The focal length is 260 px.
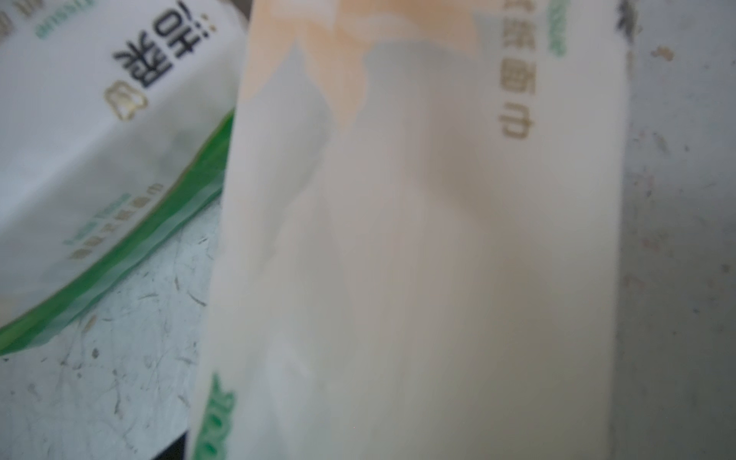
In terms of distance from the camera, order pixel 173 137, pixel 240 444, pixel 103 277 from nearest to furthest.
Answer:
pixel 240 444, pixel 173 137, pixel 103 277

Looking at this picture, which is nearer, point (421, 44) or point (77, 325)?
point (421, 44)

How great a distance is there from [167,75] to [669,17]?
0.20m

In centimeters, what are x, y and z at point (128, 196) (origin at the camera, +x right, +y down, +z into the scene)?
(-7.4, -0.8, 7.8)

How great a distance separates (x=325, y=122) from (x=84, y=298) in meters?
0.12

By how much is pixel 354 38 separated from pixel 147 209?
3.29 inches

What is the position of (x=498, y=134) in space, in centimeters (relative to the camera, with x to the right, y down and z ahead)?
(3.1, -2.1, 6.3)

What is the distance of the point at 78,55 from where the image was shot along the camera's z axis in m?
0.07

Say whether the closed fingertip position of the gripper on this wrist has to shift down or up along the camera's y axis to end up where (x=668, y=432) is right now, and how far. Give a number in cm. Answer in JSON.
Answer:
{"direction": "down", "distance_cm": 2.4}

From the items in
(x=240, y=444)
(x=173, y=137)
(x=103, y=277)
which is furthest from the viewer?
(x=103, y=277)

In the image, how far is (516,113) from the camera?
0.06 meters

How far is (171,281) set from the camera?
4.43 inches

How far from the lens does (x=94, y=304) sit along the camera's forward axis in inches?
4.45

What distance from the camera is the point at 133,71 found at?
6.5 centimetres

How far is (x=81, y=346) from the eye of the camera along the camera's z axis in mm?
111

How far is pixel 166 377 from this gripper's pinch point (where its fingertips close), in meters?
0.09

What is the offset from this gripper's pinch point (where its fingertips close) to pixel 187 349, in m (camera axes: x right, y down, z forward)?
(-0.079, -0.001, 0.014)

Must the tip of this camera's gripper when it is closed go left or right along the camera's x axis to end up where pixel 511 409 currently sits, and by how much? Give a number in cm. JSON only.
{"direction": "right", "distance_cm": 2.8}

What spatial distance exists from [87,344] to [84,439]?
3.5 cm

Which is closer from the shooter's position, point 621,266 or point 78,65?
point 78,65

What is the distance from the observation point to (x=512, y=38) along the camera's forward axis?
2.48 inches

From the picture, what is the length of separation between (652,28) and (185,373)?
0.826 feet

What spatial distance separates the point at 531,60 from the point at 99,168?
0.367ft

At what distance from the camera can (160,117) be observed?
2.71 inches

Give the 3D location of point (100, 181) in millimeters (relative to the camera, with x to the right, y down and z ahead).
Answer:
(-73, -11, 69)

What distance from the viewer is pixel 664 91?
11.4 cm

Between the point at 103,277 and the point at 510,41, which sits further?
the point at 103,277
